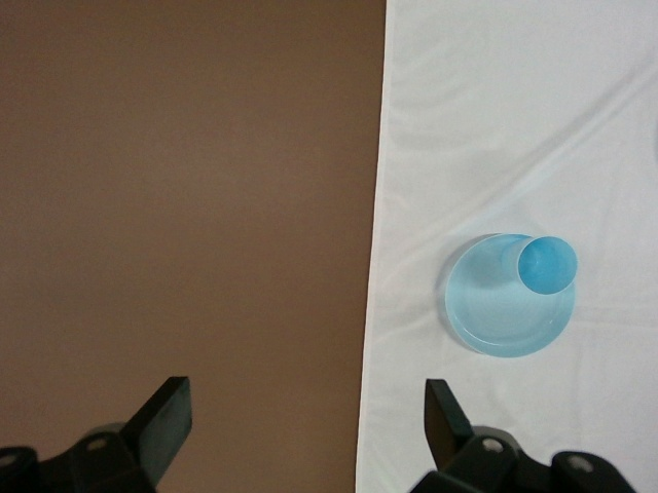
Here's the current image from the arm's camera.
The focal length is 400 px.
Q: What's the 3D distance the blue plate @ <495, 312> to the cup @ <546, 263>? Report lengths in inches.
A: 4.0
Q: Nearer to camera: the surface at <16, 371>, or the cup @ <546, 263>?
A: cup @ <546, 263>
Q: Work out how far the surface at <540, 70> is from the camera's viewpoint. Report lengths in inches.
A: 21.7
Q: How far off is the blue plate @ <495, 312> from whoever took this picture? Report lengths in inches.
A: 23.1
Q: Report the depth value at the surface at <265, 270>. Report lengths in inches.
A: 23.8
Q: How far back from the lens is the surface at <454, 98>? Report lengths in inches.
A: 22.1
